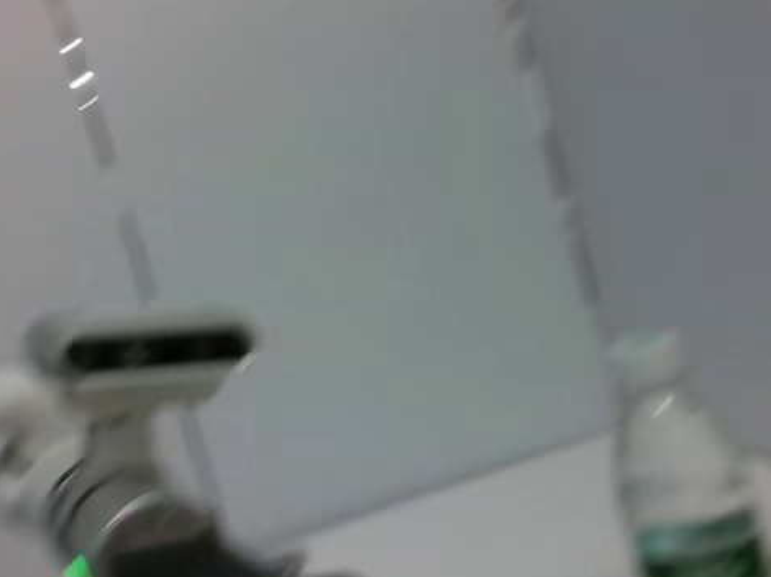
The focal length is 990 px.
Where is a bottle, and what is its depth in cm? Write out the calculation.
Position in the image: (684, 487)
Endpoints: (626, 515), (748, 488)
Size in pixels = sqrt((748 - 626)^2 + (515 - 488)^2) = 125 px
Real size ≈ 5.5 cm
Depth = focal length * real size / size in pixels = 990 * 5.5 / 125 = 43.6 cm
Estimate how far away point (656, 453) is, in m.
0.45
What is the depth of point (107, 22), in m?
0.84
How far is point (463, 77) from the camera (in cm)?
92.7
